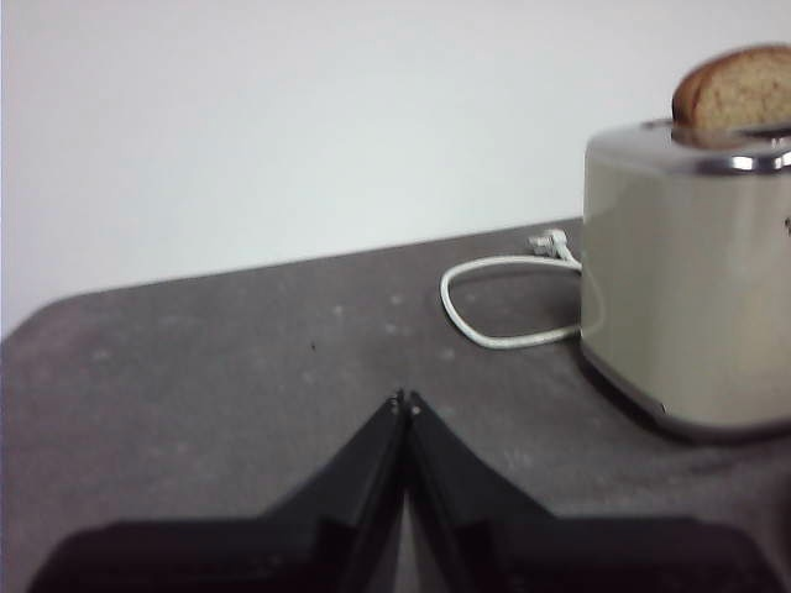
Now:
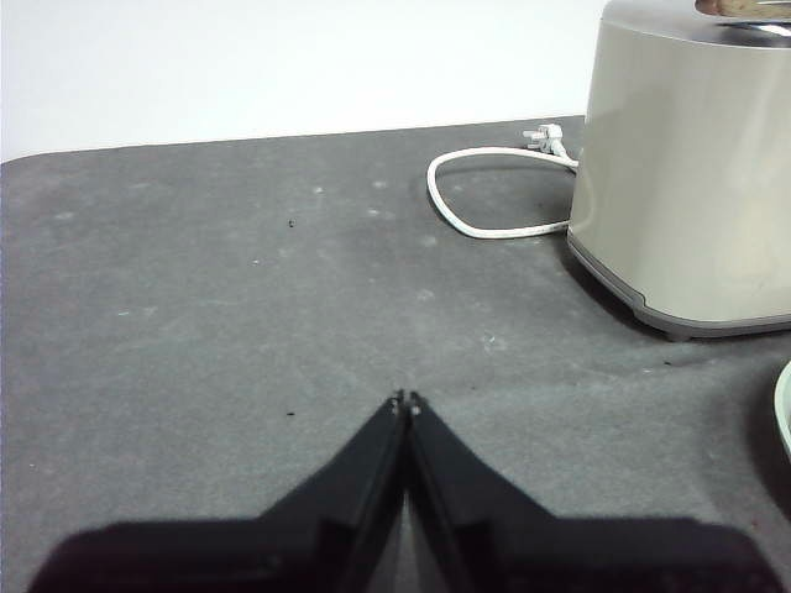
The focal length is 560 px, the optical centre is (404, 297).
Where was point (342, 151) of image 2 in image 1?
[359, 269]
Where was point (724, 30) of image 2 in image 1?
[698, 163]
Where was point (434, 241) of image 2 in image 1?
[452, 354]
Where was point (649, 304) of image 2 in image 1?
[668, 411]
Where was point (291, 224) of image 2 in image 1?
[313, 346]
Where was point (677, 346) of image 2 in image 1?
[702, 451]
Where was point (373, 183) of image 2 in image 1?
[390, 299]
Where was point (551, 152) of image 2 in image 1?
[558, 256]
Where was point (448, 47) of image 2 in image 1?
[450, 168]
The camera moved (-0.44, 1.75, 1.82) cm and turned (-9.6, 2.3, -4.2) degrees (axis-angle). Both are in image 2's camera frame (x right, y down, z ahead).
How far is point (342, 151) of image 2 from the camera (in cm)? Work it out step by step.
In image 1: (359, 269)
Lens distortion: small
With the camera's turn undone = (359, 269) rotated by (9.6, -2.3, 4.2) degrees = (341, 169)
Shift in y = 169 − 151 = 18 px
Pixels from centre = 169 − 297 = -128 px
Depth = (focal length × move down − pixels from centre × move ahead) ÷ shift = (560 × 1.75 − (-128) × 1.82) ÷ 18 = (980 − (-232.96)) ÷ 18 = 1212.96 ÷ 18 = 67.4 cm
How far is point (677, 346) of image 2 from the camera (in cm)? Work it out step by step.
In image 1: (702, 451)
Lens distortion: small
With the camera's turn undone = (702, 451) rotated by (9.6, -2.3, 4.2) degrees = (656, 371)
Shift in y = 371 − 346 = 25 px
Pixels from centre = 371 − 297 = 74 px
Depth = (focal length × move down − pixels from centre × move ahead) ÷ shift = (560 × 1.75 − 74 × 1.82) ÷ 25 = (980 − 134.68) ÷ 25 = 845.32 ÷ 25 = 33.8 cm
